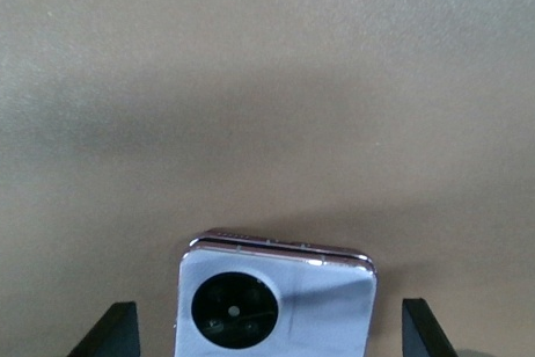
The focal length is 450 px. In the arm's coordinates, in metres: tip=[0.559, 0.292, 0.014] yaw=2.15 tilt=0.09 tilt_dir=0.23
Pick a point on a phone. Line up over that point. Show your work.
Phone: at (273, 322)
Spot straight below the gripper: (270, 306)
Offset right in the picture ≈ 0.001 m
Offset up in the picture ≈ -0.006 m
Picture right, in the arm's axes = (cos(yaw), sin(yaw)) = (cos(2.15), sin(2.15)) = (-0.547, 0.837)
Picture up, in the arm's axes = (-sin(yaw), cos(yaw)) = (-0.837, -0.547)
Move = offset right × picture right + offset up × picture up = 0.001 × (-0.547, 0.837) + (-0.006) × (-0.837, -0.547) = (0.004, 0.004) m
Target = tip + move = (0.559, 0.292) + (0.004, 0.004) = (0.563, 0.296) m
Distance to move = √(0.004² + 0.004²) = 0.006 m
Lined up before the move (within 0.02 m)? 0.006 < 0.02, so yes
